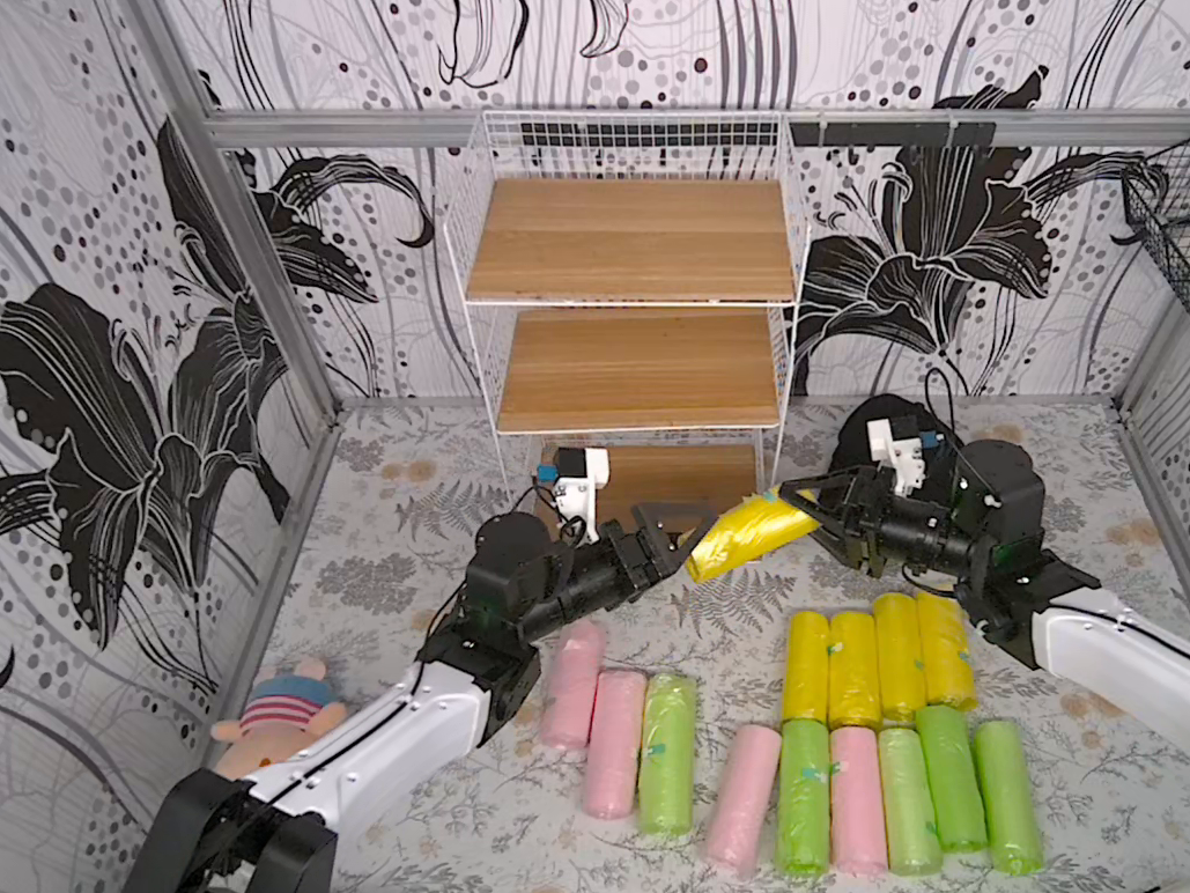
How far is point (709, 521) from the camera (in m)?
0.74
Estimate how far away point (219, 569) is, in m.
1.00
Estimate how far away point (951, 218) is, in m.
1.06
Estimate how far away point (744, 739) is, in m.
0.89
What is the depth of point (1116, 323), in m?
1.18
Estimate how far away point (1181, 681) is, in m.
0.52
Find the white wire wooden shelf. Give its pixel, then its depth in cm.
(627, 281), 75.8 cm
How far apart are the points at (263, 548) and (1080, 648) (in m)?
0.99
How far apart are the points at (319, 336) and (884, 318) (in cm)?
78.6
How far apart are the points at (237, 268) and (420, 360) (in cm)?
26.0
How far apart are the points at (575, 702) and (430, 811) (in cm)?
18.0
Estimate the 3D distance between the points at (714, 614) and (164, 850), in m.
0.65
